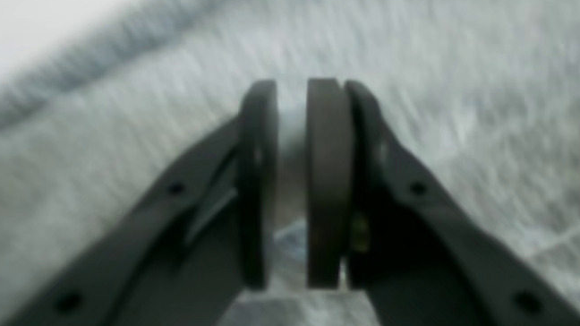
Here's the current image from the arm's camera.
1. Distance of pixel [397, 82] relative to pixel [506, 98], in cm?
3.0cm
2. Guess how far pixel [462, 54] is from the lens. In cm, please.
13.2cm
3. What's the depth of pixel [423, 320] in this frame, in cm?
7.5cm
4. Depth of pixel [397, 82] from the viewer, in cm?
13.6cm
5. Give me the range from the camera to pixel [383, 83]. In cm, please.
13.7cm
